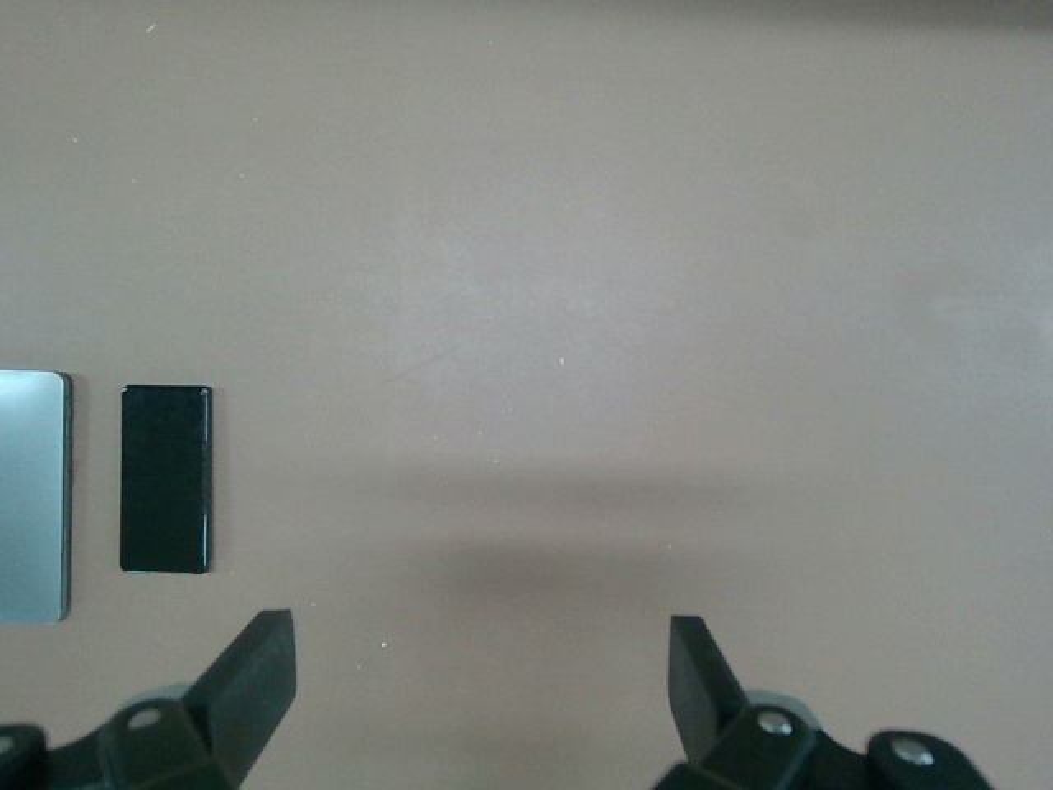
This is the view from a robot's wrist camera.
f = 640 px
1. Please tell me the depth of the phone at 166,420 as seen from the camera. Measure in metres. Answer in JSON.
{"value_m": 0.523}
2. 0.03 m of clearance, enough for the phone at 166,420? Answer in JSON.
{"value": false}
3. From end to end, how long is the phone at 166,420 (metres)? Answer in JSON.
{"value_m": 0.156}
